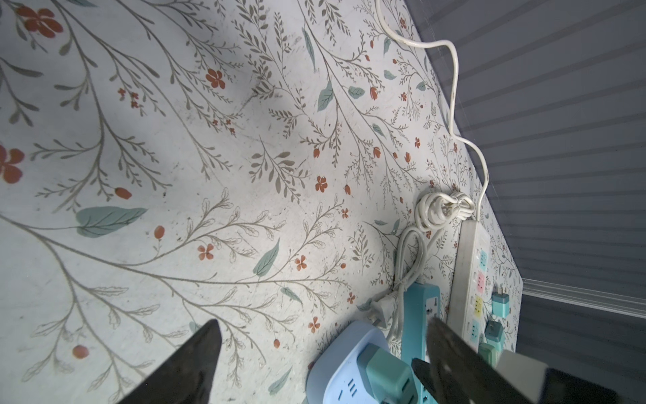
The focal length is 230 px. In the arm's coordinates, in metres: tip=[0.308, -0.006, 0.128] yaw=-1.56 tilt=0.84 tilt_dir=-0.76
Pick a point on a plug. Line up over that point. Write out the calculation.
Plug: pixel (387, 375)
Spot straight below the gripper: (233, 281)
Gap right in the picture ≈ 0.117 m
Gap up in the picture ≈ -0.083 m
Picture right, in the arm's axes = (cos(yaw), sin(yaw)) = (cos(-1.56), sin(-1.56)) = (0.011, -1.000)
Picture up, in the arm's axes = (-sin(yaw), cos(yaw)) = (1.000, 0.011)
Move = gap right × picture right + gap up × picture up = 0.117 × (0.011, -1.000) + (-0.083) × (1.000, 0.011) = (-0.082, -0.118) m
Target = tip + move = (0.308, -0.006) + (-0.082, -0.118) = (0.226, -0.124) m
Distance to move = √((-0.082)² + (-0.118)²) = 0.144 m
Lined up before the move (within 0.02 m)? 0.144 ≥ 0.02, so no
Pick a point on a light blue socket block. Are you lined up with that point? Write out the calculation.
Light blue socket block: pixel (422, 298)
Spot straight below the gripper: (233, 281)
Gap right in the picture ≈ 0.242 m
Gap up in the picture ≈ -0.051 m
Picture right, in the arm's axes = (cos(yaw), sin(yaw)) = (cos(-1.56), sin(-1.56)) = (0.011, -1.000)
Picture up, in the arm's axes = (-sin(yaw), cos(yaw)) = (1.000, 0.011)
Move = gap right × picture right + gap up × picture up = 0.242 × (0.011, -1.000) + (-0.051) × (1.000, 0.011) = (-0.048, -0.243) m
Target = tip + move = (0.308, -0.006) + (-0.048, -0.243) = (0.260, -0.249) m
Distance to move = √((-0.048)² + (-0.243)²) = 0.248 m
Lined up (within 0.02 m)? 0.248 ≥ 0.02, so no
